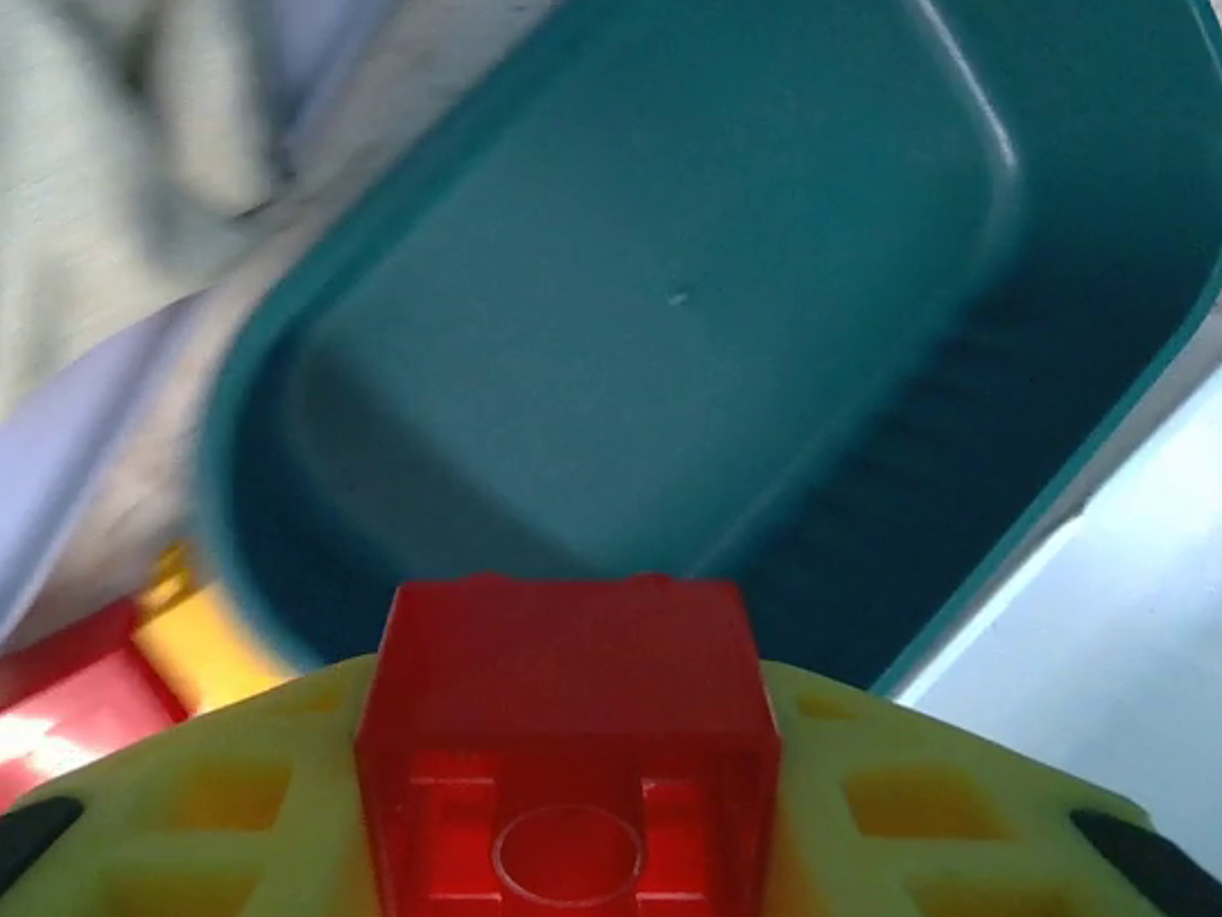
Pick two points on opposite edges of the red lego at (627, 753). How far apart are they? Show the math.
Real size ≈ 3.0 cm
Endpoints: (354, 753), (779, 753)
Apparent size = 779 − 354 = 425 px
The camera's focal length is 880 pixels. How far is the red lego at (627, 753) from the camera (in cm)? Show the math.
Distance = focal length × real size / apparent size = 880 × 3.0 / 425 = 6.2 cm
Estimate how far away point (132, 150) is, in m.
0.159
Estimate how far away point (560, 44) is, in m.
0.208
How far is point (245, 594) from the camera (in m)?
0.154
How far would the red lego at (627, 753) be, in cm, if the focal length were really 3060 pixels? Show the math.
Distance = focal length × real size / apparent size = 3060 × 3.0 / 425 = 21.6 cm
